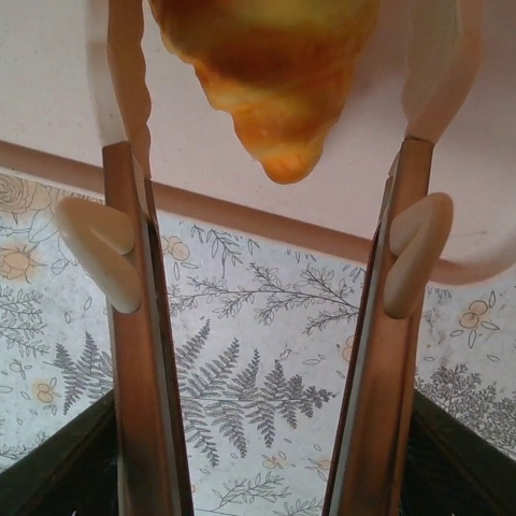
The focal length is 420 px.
(1) If the camera rolled a half turn around its lens axis, which side of the image would the floral cloth at (9, 355) be on, left or right?
Solution: right
(2) Were the photo reflected across its horizontal midline, where would the floral cloth at (9, 355) end up, left or right?
Solution: left
